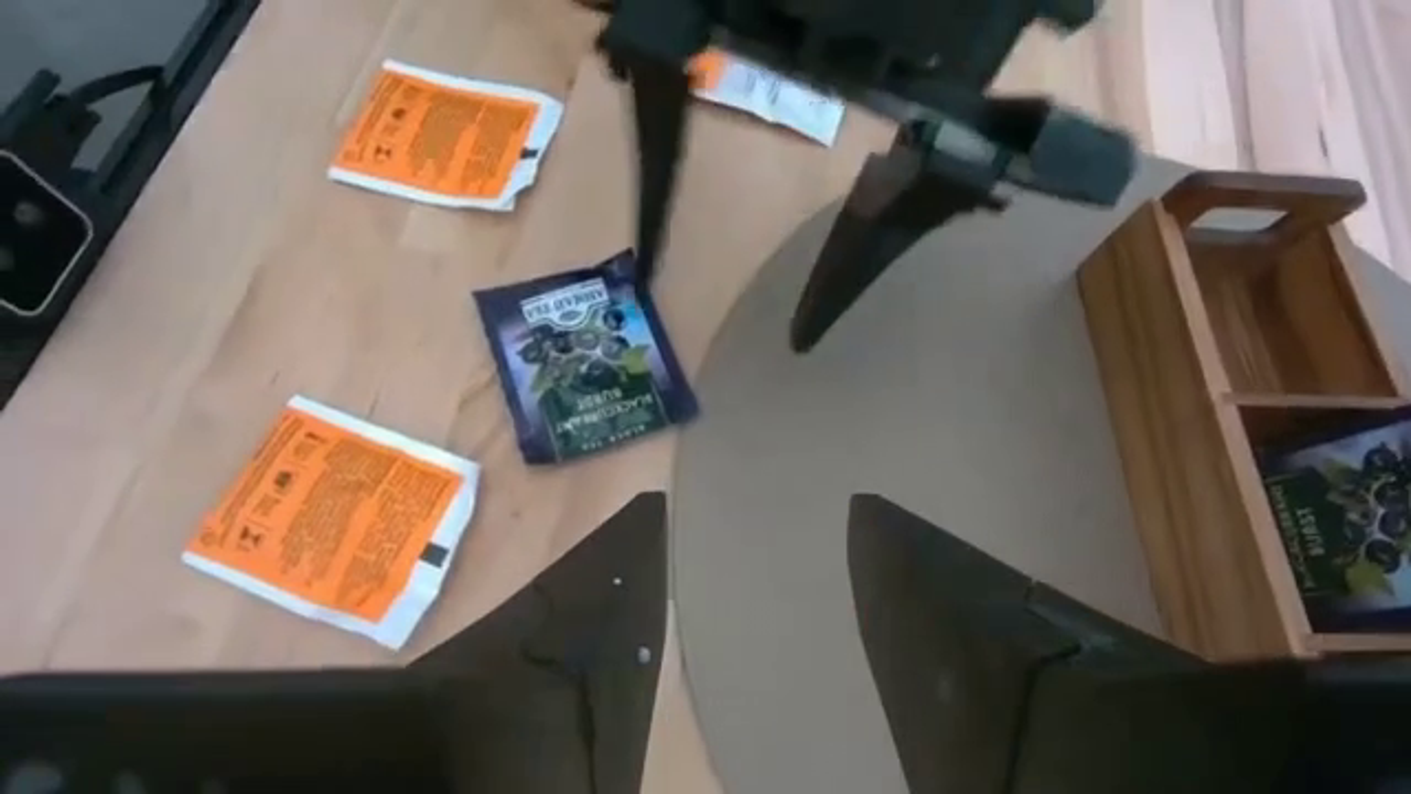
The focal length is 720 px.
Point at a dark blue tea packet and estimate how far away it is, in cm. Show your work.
Pixel: (596, 384)
Edges: (501, 383), (663, 333)
Span in pixels = sqrt((663 - 501)**2 + (383 - 333)**2) = 170 px
Real span ~ 6.3 cm
Depth = focal length * real span / span in pixels = 720 * 6.3 / 170 = 26.7 cm
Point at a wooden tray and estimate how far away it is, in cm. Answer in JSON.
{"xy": [1237, 342], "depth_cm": 29.6}
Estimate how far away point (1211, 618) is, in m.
0.23
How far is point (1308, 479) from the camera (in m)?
0.24
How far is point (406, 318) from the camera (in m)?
0.27
